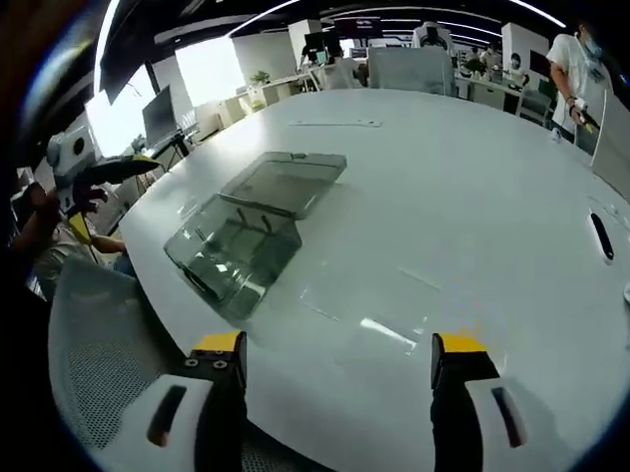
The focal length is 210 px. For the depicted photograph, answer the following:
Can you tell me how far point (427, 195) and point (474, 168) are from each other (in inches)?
5.58

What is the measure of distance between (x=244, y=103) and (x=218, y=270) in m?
4.697

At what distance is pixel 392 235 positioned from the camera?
0.735 ft

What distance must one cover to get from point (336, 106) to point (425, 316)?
2.494 feet

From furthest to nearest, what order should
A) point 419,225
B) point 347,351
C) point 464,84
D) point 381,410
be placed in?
point 464,84 → point 419,225 → point 347,351 → point 381,410

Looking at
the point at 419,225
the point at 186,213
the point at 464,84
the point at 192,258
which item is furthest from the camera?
the point at 464,84

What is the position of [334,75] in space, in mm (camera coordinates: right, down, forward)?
(160, -1601, 1634)

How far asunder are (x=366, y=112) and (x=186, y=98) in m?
4.679

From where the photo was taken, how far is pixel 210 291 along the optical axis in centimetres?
22.2

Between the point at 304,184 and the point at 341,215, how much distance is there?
0.067 m

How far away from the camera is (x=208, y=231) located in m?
0.293

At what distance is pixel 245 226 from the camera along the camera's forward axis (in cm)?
29.1

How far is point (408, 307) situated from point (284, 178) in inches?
9.35

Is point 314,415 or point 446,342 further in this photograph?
point 314,415

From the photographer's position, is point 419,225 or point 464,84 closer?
point 419,225

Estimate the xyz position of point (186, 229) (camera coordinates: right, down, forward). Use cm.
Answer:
(-18.6, -1.1, 26.1)

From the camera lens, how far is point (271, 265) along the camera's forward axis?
0.204 m

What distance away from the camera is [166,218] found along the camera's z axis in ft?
1.300

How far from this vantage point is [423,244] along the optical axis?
204mm

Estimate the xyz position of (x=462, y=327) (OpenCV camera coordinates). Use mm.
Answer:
(127, 80, 136)

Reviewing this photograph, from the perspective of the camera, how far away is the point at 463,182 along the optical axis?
25.8 centimetres

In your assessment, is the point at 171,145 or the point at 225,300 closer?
the point at 225,300

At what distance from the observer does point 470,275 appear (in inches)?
6.49
